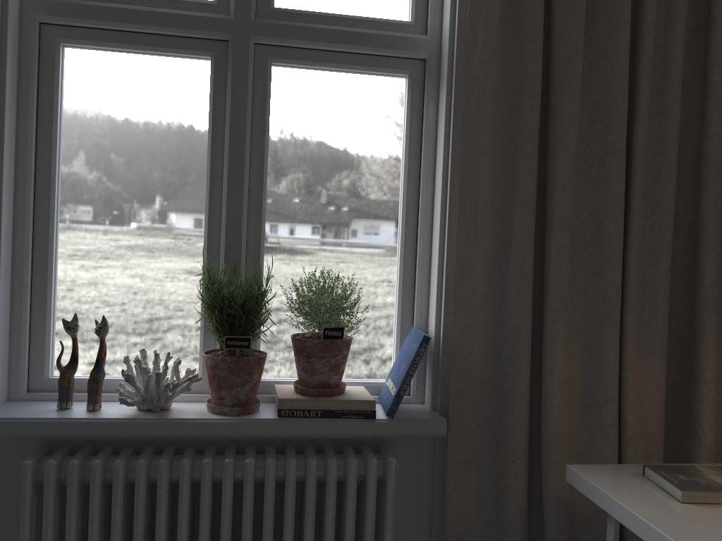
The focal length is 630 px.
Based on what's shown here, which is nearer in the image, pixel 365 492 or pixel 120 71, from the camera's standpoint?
pixel 365 492

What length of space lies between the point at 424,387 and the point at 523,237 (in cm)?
49

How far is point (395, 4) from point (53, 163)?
3.23 feet

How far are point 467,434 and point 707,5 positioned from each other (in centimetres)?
127

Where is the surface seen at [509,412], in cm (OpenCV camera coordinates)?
(36, 35, 150)

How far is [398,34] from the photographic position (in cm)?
165

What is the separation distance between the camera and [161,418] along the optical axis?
143 centimetres

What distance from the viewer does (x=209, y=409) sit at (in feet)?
4.94

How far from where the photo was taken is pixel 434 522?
5.28ft

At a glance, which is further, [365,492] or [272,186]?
[272,186]

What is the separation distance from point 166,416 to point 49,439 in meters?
0.27

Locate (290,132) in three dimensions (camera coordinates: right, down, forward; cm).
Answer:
(-19, -36, 166)

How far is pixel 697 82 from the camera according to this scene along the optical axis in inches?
64.2

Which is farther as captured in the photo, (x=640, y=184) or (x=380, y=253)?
(x=380, y=253)

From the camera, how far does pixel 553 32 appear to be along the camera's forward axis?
4.95 feet

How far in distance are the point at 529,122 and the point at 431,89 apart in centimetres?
30

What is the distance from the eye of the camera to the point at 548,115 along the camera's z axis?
1534 millimetres

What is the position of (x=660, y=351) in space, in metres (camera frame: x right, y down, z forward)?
(0.75, 0.21, 1.56)

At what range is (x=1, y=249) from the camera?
1450 mm

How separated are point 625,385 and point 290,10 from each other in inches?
50.2

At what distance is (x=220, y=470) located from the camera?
145 centimetres
